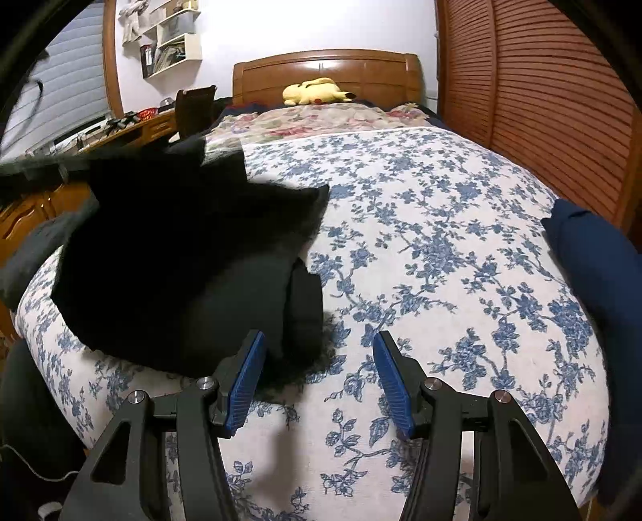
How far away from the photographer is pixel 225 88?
150.6 centimetres

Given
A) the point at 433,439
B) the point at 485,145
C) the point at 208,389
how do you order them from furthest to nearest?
the point at 485,145 > the point at 208,389 > the point at 433,439

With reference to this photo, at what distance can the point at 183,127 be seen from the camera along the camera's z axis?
3.564 feet

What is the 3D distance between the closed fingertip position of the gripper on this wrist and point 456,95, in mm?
1460

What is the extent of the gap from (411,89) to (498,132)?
1113 mm

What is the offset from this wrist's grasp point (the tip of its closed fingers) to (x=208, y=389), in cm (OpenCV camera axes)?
(-3.9, 0.3, -5.6)

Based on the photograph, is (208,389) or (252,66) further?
(252,66)

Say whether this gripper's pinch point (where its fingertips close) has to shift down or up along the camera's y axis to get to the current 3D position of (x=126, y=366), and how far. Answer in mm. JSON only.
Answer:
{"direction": "down", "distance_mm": 55}

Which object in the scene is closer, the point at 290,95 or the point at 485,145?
the point at 485,145

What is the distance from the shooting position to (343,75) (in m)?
1.377

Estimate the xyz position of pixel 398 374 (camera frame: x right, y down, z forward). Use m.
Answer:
(0.030, 0.038, 0.086)

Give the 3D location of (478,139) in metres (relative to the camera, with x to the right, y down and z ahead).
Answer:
(0.700, -0.597, 0.807)

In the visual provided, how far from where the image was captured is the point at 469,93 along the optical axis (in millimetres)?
771

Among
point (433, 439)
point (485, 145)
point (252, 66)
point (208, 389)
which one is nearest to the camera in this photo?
point (433, 439)

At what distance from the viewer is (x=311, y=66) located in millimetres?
1363

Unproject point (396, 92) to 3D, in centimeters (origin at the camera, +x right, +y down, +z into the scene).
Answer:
(56.7, -133.6, 139.2)

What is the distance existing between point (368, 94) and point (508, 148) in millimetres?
1225

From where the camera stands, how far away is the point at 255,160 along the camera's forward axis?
639mm

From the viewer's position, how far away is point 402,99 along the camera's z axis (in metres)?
1.411

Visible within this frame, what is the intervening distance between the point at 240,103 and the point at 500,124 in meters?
1.767

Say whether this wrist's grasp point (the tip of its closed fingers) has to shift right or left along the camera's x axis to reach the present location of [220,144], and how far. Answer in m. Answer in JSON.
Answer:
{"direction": "left", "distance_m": 0.424}

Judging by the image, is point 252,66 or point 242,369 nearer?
point 242,369

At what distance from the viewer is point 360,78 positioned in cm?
137.0

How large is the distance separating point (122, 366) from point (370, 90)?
6.454 ft

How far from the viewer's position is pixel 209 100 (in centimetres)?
123.3

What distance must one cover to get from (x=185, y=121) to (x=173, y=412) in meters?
1.568

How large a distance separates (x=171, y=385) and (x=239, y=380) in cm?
14.2
